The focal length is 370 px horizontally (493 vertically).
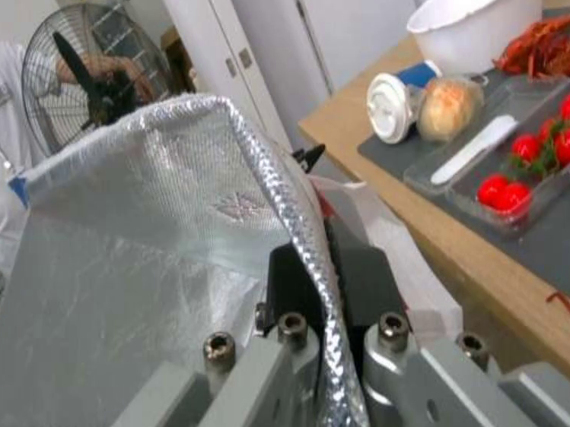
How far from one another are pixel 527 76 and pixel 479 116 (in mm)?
68

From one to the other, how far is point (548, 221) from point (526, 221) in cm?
2.0

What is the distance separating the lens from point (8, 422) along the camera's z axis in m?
0.187

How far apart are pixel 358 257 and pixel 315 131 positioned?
0.757 m

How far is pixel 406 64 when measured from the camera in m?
0.844

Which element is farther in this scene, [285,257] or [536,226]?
[536,226]

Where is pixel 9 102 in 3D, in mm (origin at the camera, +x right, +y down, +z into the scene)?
(-948, -288, 1272)

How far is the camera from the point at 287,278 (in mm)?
114

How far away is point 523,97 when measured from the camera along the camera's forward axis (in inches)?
18.98

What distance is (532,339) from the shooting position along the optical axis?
280 mm

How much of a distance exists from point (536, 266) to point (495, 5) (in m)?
0.366

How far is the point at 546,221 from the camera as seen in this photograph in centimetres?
33.9

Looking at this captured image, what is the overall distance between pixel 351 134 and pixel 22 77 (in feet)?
3.889

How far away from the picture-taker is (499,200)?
0.363 metres

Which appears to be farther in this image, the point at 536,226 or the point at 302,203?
the point at 536,226

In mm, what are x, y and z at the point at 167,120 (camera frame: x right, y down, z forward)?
(-50, -30, 158)

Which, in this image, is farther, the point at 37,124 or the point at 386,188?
the point at 37,124

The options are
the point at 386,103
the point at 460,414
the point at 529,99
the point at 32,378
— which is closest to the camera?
the point at 460,414

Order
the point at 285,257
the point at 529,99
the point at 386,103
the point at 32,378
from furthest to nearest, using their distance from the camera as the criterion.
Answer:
the point at 386,103 → the point at 529,99 → the point at 32,378 → the point at 285,257

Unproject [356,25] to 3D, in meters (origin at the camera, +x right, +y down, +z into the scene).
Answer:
(0.271, -0.535, 1.397)

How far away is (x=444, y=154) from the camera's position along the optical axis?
50.5 cm

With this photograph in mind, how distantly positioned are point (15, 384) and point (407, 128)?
53.5 centimetres

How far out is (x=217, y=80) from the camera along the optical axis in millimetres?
1177
